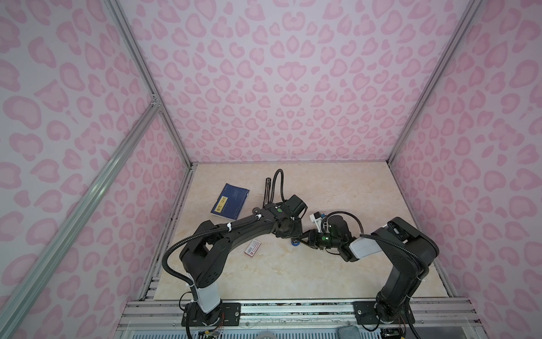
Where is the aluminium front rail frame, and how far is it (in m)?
(448, 316), 0.745 m
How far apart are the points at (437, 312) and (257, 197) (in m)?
0.845
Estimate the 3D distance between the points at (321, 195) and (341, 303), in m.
0.486
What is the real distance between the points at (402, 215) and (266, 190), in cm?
67.3
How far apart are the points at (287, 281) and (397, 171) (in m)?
0.889
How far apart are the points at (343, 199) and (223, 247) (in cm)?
76.7
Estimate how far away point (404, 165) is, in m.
1.160
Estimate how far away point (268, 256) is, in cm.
88.6
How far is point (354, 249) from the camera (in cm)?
69.3
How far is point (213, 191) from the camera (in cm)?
109.9
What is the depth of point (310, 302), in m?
0.781
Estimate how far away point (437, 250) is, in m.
0.499
